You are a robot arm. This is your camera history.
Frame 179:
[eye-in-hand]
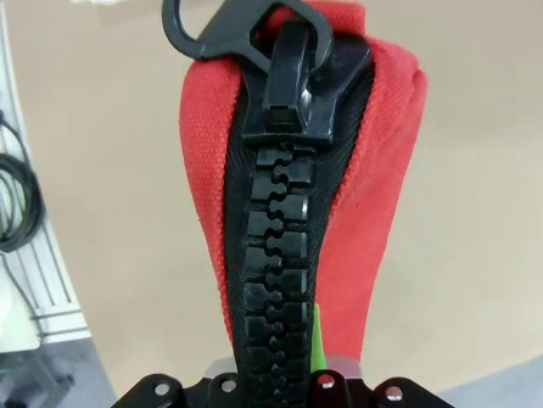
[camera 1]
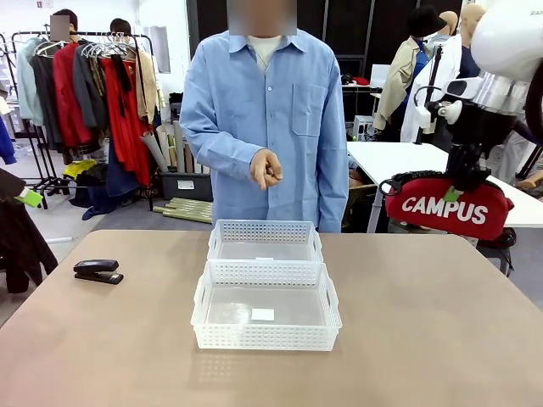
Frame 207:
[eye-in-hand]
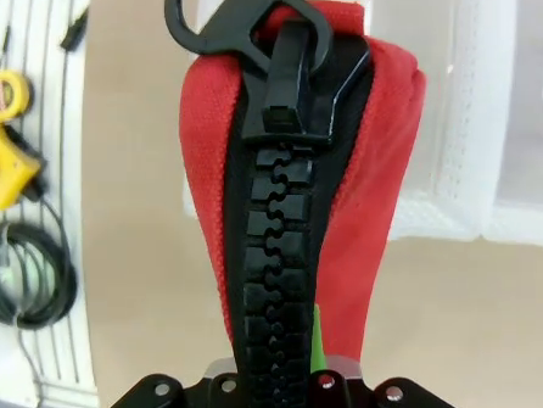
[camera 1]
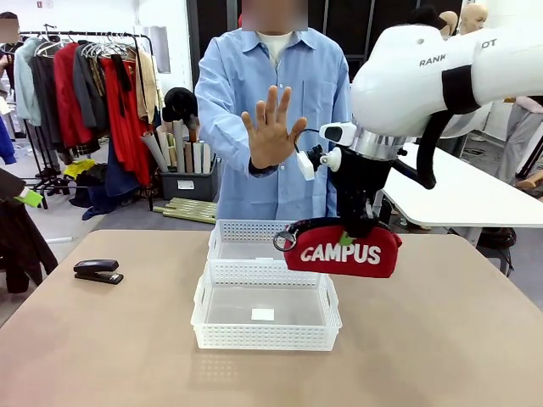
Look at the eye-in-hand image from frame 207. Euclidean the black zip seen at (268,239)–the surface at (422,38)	31 cm
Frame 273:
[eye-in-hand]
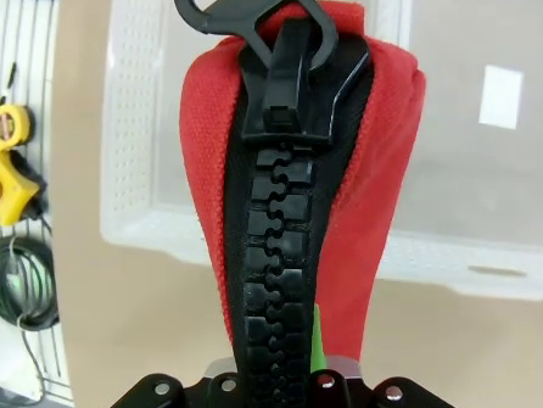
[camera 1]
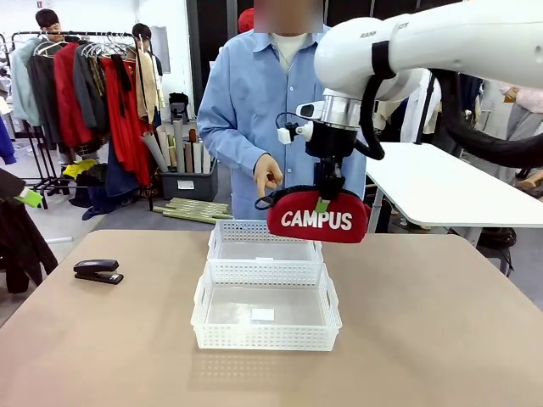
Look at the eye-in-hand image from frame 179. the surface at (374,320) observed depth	47 cm
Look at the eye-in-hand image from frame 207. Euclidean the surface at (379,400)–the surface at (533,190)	35 cm
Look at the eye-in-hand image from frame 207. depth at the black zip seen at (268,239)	9 cm
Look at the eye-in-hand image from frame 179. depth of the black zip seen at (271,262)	9 cm
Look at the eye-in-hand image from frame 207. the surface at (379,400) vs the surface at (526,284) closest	the surface at (379,400)
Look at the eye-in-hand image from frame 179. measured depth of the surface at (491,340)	48 cm
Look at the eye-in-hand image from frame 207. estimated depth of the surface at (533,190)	36 cm
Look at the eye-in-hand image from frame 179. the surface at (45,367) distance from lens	145 cm
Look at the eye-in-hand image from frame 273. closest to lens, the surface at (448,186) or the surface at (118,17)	the surface at (118,17)
